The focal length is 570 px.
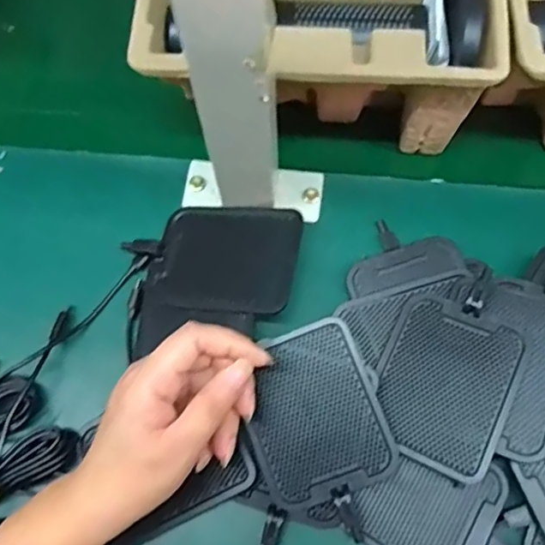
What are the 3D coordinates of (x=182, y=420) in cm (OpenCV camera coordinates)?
(-4.7, 7.6, 29.6)

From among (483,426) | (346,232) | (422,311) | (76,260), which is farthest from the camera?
(76,260)

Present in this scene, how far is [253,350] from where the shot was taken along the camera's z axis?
0.317 m

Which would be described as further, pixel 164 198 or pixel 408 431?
pixel 164 198

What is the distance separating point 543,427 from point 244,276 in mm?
200

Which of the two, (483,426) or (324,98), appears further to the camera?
(324,98)

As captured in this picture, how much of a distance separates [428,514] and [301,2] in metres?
0.337

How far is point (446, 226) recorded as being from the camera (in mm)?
412

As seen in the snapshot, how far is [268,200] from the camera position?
15.54 inches

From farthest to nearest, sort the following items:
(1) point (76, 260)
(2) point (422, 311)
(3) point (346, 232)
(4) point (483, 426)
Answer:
1. (1) point (76, 260)
2. (3) point (346, 232)
3. (2) point (422, 311)
4. (4) point (483, 426)

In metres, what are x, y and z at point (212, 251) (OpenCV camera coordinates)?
(-0.041, -0.014, 0.393)

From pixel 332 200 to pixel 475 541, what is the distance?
0.237 meters

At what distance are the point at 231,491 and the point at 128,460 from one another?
0.085m

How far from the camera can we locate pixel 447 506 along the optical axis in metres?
0.340

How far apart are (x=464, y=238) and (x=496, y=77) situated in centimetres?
11.6

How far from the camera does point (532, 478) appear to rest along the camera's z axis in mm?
334

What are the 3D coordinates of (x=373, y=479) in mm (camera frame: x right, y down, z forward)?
(59, 121, 336)

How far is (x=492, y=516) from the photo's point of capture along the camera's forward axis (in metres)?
0.335

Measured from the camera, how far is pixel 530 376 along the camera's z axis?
339 millimetres

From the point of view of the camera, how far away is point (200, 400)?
0.302 metres

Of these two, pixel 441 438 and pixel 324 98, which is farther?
pixel 324 98

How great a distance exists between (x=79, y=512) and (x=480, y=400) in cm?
23.2

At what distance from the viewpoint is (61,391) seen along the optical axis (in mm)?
386
